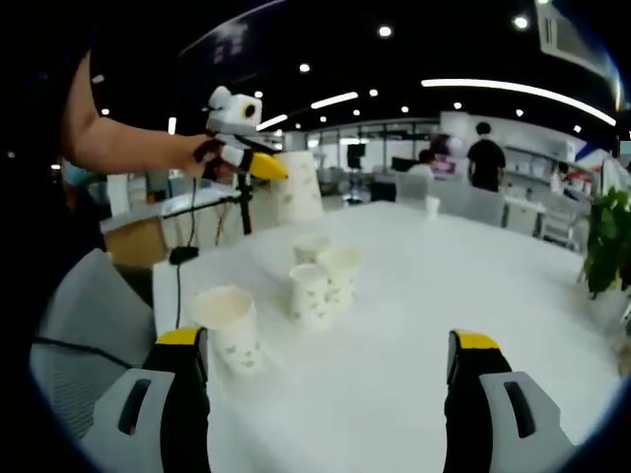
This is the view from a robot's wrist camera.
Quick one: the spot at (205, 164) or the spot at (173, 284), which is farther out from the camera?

the spot at (173, 284)

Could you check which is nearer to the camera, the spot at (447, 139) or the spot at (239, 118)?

the spot at (239, 118)

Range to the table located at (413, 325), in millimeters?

~283 millimetres

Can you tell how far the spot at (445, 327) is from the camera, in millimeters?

~267 millimetres

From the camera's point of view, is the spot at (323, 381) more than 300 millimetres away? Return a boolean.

false

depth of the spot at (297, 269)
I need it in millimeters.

~298 millimetres

